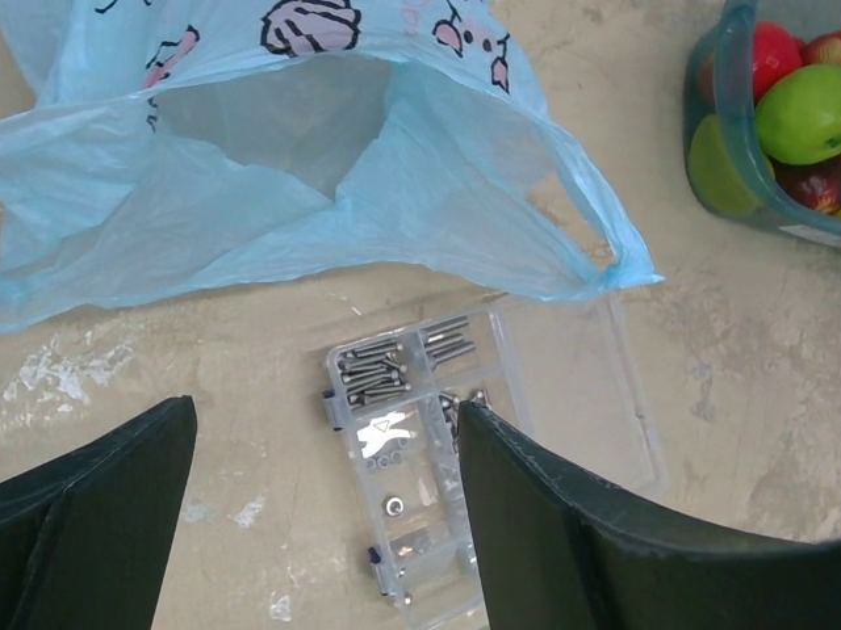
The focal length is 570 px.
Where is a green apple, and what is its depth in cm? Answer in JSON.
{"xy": [815, 105], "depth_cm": 45.6}
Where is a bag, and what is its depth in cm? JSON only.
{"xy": [262, 141], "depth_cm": 39.1}
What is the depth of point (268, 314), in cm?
40.1
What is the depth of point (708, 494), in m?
0.517
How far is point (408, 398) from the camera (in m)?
0.420
